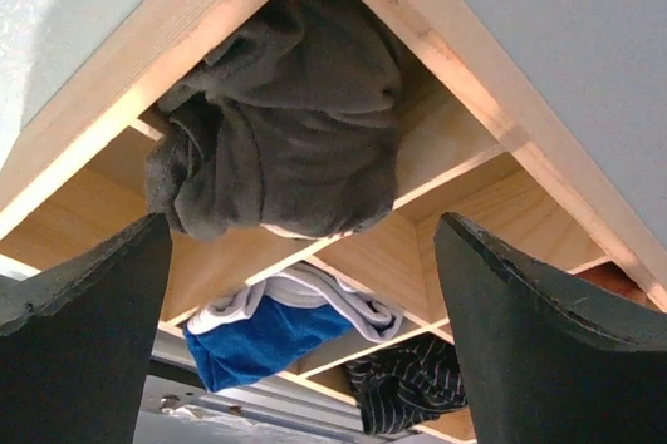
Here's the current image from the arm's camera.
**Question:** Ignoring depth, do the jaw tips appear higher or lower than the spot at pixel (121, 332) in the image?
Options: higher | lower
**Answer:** higher

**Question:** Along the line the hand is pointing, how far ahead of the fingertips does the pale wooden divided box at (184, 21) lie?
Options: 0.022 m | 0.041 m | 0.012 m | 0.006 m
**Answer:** 0.022 m

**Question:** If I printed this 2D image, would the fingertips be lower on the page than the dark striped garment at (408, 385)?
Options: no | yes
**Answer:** no

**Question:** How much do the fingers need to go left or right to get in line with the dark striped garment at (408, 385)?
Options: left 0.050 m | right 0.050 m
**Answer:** right 0.050 m

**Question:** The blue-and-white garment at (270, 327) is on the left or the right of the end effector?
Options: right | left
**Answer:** left

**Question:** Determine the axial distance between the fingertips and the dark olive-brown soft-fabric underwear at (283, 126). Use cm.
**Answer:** 1.4 cm

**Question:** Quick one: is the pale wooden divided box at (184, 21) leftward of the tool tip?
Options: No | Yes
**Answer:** Yes

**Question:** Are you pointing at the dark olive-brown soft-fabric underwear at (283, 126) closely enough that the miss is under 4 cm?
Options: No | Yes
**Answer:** Yes

